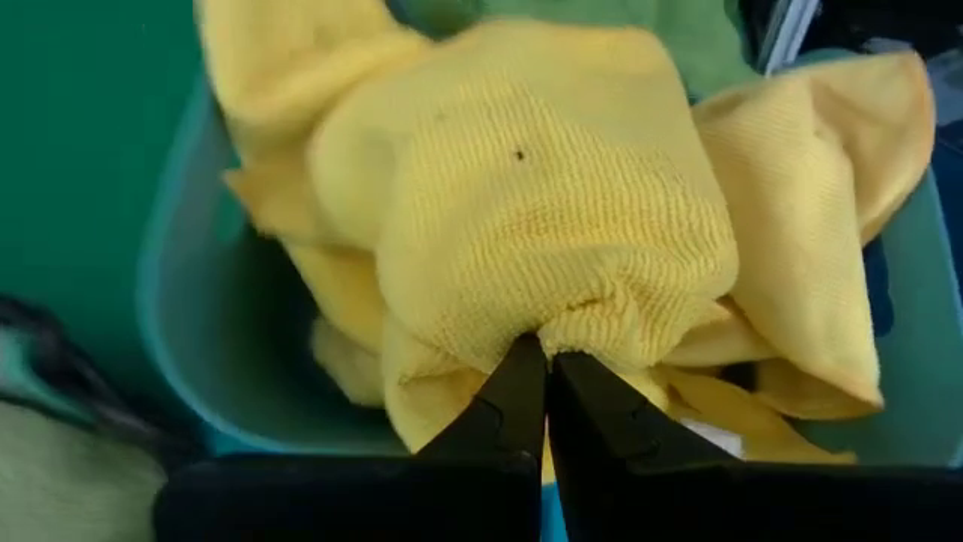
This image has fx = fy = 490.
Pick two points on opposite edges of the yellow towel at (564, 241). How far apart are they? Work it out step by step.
True size ≈ 22.4 cm
Edges: (249, 210), (862, 272)
Size in pixels = √((862 - 249)² + (272 - 210)²) = 616 px
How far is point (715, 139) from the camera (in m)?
0.185
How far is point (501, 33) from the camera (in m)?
0.149
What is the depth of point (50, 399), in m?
0.137
